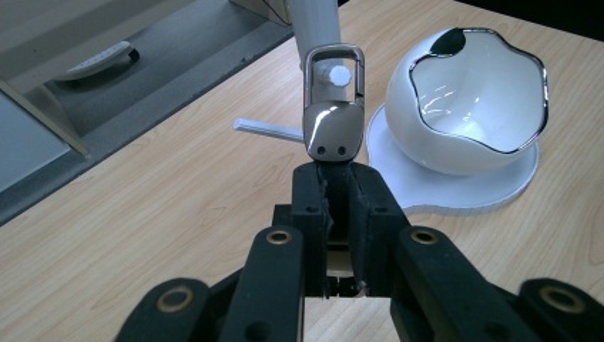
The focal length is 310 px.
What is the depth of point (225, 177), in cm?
36.0
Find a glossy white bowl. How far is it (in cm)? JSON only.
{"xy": [466, 96], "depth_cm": 31.5}
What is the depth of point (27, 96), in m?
1.133
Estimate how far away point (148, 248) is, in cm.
32.2
